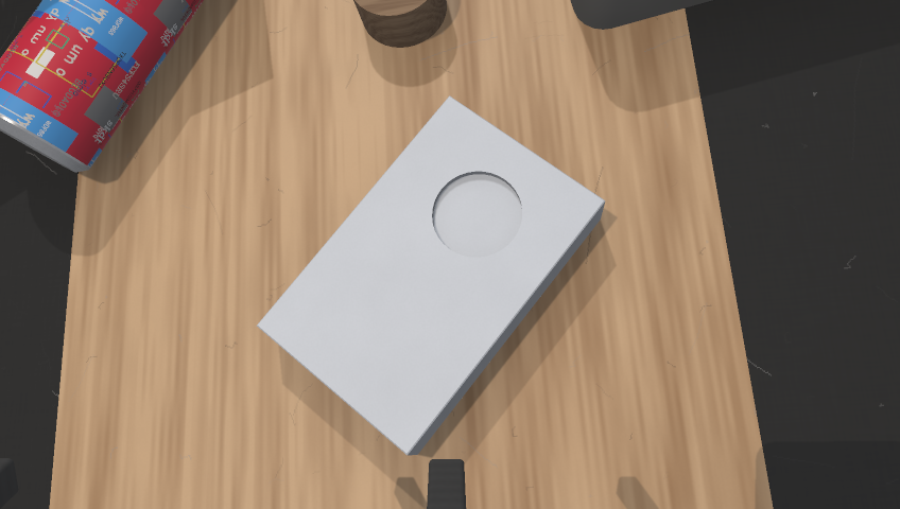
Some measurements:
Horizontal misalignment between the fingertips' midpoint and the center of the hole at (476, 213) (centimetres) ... 10.1 cm
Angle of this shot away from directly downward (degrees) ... 17°
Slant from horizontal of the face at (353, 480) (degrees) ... 0°
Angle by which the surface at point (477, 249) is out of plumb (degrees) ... 90°
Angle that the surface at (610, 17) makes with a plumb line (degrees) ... 0°
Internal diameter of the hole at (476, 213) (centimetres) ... 3.7 cm
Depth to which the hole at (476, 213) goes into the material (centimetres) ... 0.3 cm
